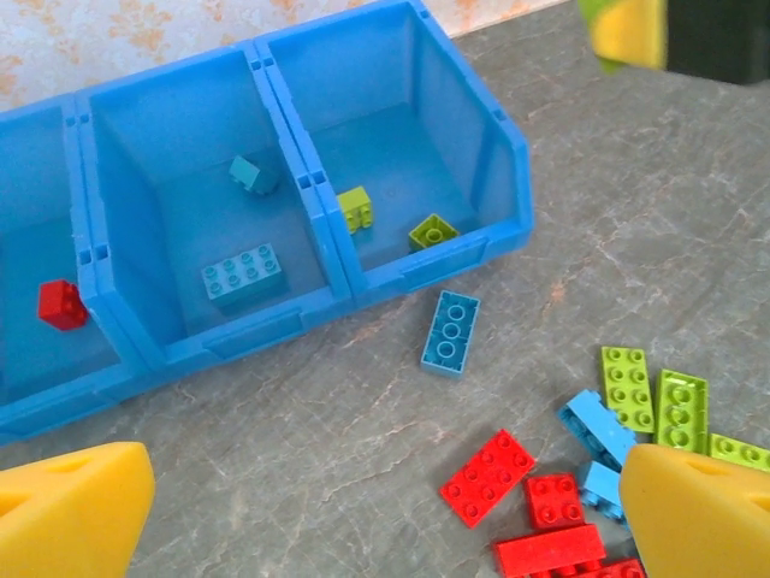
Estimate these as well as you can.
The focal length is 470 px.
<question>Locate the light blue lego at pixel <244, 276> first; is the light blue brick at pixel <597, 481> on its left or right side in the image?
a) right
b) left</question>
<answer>a)</answer>
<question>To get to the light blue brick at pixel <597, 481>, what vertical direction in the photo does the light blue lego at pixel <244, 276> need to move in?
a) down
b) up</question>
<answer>a)</answer>
